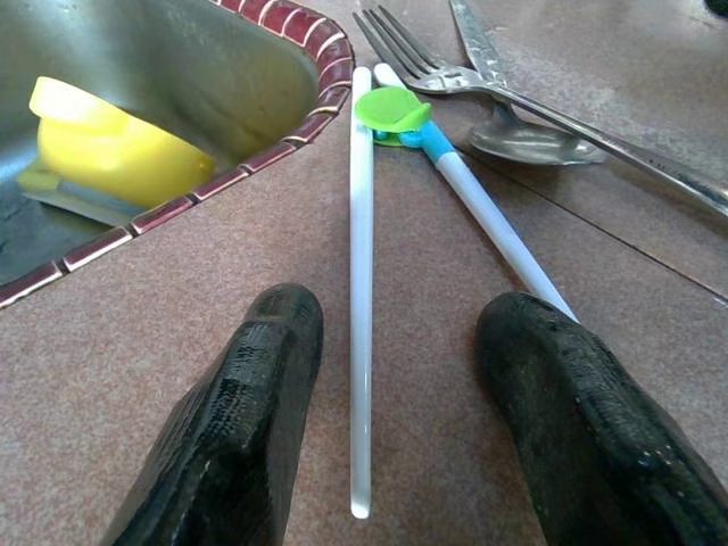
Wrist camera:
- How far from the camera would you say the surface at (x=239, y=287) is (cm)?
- 12 centimetres
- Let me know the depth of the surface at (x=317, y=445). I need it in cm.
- 9 centimetres
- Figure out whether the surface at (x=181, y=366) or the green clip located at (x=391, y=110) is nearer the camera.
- the surface at (x=181, y=366)
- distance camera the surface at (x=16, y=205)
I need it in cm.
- 36 centimetres
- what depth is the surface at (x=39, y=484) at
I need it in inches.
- 3 inches
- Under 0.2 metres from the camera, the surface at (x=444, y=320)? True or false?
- true
